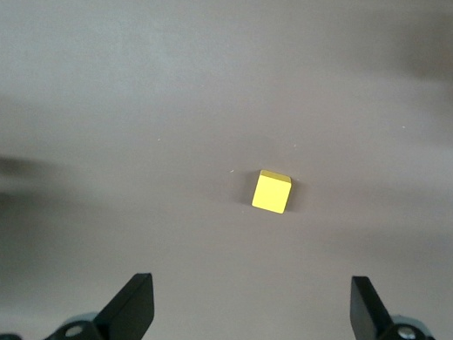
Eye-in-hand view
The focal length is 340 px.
**Question:** Check whether the yellow block near column 273, row 186 measures more than 2.7 cm from side to side. Return a boolean.
**Answer:** true

